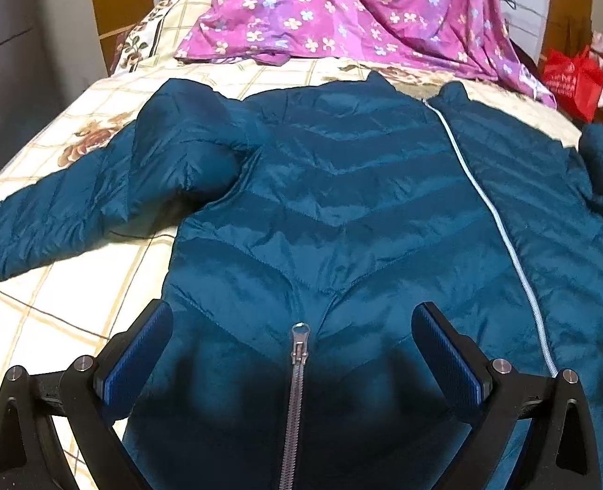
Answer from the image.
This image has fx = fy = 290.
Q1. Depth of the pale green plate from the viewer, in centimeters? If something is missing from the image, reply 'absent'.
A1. absent

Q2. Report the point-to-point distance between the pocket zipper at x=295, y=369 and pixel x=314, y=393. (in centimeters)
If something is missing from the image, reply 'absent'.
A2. about 1.7cm

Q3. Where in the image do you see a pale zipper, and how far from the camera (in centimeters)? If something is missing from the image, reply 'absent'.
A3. x=501, y=225, 21.3cm

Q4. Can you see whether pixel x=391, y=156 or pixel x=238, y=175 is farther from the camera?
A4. pixel x=391, y=156

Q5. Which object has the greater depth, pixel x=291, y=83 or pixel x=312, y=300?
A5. pixel x=291, y=83

